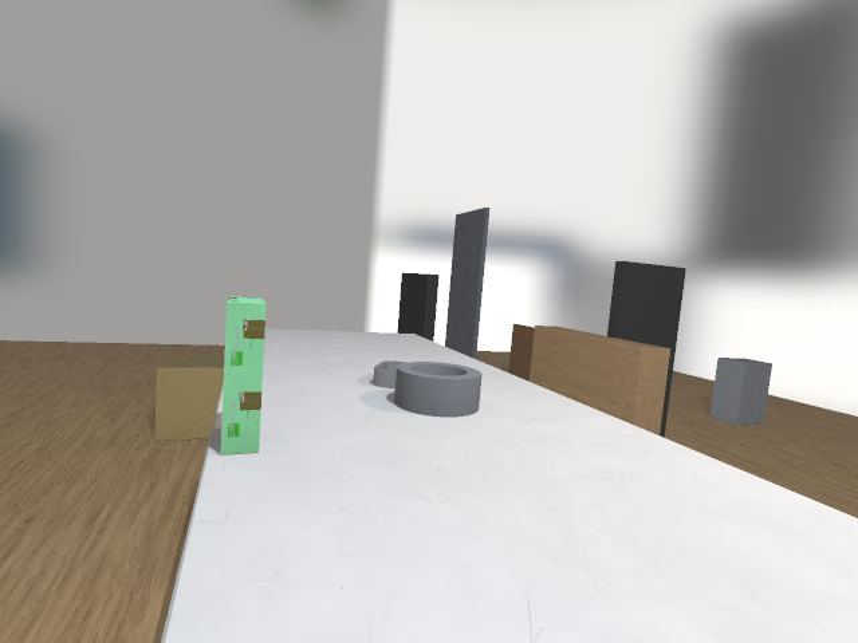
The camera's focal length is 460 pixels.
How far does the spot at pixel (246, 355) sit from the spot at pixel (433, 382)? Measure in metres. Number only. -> 0.240
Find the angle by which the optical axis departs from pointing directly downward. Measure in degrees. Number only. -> 85
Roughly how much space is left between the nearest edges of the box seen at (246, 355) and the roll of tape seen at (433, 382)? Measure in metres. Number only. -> 0.187
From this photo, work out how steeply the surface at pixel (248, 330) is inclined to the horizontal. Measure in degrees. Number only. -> 90
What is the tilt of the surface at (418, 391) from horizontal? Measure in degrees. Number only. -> 90
